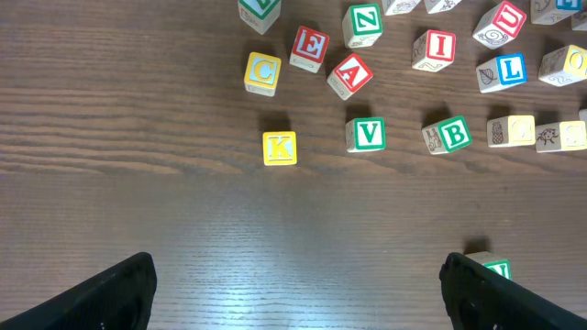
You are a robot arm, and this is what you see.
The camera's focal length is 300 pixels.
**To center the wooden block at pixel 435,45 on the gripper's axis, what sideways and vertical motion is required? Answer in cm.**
right by 13.8cm and up by 5.0cm

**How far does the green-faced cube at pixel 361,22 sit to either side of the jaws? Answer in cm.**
right by 6.4cm

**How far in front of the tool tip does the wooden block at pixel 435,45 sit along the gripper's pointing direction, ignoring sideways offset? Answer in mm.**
about 245mm

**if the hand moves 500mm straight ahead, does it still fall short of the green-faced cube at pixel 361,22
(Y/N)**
N

